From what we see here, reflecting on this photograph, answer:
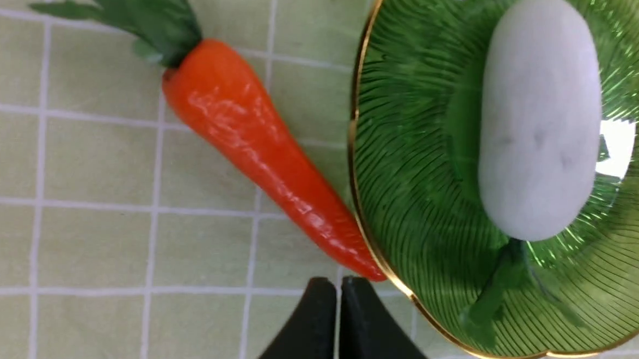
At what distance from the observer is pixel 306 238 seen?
257 millimetres

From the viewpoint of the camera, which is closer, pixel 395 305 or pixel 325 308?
pixel 325 308

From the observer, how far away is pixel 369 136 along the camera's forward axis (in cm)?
24.2

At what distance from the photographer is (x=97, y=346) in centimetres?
23.1

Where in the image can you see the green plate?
(415, 208)

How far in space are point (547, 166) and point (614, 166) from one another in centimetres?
10.7

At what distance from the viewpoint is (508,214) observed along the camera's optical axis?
0.25 meters

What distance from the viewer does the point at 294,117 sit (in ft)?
0.82

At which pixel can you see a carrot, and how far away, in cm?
(262, 153), 21.3 cm

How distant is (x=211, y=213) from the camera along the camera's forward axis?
243mm

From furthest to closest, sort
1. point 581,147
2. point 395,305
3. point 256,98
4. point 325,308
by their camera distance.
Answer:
point 395,305, point 581,147, point 256,98, point 325,308

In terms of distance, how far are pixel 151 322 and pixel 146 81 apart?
11.5cm

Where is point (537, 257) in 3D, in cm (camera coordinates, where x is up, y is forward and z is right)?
(-4.7, 29.7, 13.3)

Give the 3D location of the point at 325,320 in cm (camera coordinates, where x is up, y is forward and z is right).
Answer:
(-2.7, 9.2, 0.1)

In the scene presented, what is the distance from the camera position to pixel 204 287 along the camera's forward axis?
0.801 feet

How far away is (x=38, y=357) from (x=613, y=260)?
32.2 centimetres

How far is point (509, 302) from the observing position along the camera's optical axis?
0.28 m

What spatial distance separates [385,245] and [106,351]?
0.464ft

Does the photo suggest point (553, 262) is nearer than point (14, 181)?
No
